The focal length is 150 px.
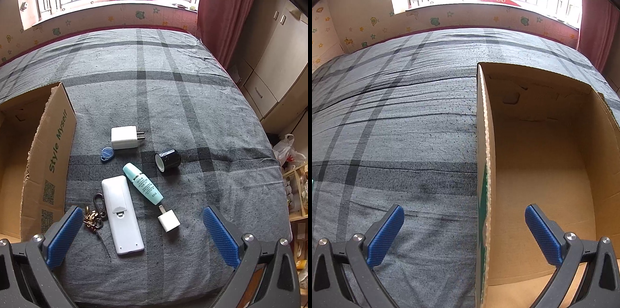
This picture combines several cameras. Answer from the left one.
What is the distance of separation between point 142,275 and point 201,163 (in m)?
0.236

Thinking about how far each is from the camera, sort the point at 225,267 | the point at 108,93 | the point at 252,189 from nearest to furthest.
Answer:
the point at 225,267 → the point at 252,189 → the point at 108,93

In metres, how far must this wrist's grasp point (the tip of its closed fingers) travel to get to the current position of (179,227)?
0.138

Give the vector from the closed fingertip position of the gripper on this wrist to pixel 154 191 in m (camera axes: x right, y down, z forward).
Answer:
(0.009, 0.015, 0.108)

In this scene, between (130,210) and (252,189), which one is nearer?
(130,210)

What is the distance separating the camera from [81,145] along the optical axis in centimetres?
27.8

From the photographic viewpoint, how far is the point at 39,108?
244mm

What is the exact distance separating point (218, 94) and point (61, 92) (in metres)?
0.428

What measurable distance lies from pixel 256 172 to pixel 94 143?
37.5cm

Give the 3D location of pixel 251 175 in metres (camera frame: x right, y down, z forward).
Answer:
(0.225, 0.045, 0.280)

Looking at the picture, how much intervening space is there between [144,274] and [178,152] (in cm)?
23.6

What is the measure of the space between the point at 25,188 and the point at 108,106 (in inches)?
10.61

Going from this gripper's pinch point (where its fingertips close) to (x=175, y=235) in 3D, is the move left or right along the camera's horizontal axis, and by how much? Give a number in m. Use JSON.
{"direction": "right", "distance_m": 0.046}

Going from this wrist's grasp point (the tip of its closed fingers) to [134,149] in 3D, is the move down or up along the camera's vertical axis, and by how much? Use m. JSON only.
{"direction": "up", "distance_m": 0.055}

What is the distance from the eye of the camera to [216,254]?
200 mm

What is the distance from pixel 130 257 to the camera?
0.634 feet

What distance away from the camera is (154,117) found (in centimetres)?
32.8

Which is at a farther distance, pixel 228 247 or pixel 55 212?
pixel 55 212

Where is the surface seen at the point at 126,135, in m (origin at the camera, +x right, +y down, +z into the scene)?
(-0.053, -0.037, 0.279)

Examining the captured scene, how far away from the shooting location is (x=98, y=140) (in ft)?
0.954

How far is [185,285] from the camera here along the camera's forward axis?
0.564 ft

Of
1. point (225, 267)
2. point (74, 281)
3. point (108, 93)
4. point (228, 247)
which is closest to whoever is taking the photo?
point (228, 247)

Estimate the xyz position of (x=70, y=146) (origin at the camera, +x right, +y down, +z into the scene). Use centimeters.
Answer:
(-17.4, -1.9, 27.0)

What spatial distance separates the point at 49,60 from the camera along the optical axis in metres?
0.455

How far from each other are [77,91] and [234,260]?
473 millimetres

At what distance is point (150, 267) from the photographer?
0.614ft

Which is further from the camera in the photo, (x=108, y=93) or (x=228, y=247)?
(x=108, y=93)
